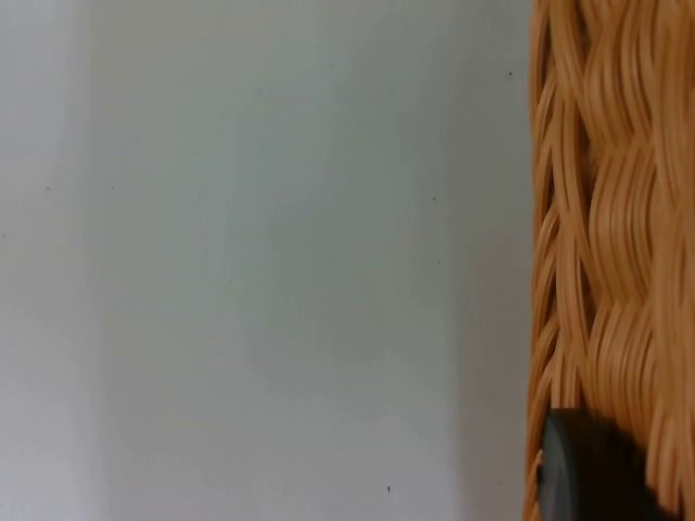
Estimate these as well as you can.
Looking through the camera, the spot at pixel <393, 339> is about 264 mm away.
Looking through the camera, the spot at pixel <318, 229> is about 254 mm away.
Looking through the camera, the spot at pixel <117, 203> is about 227 mm away.
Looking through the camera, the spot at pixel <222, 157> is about 242 mm away.
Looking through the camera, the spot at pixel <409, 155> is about 271 mm away.
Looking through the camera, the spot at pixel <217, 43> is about 243 mm away.
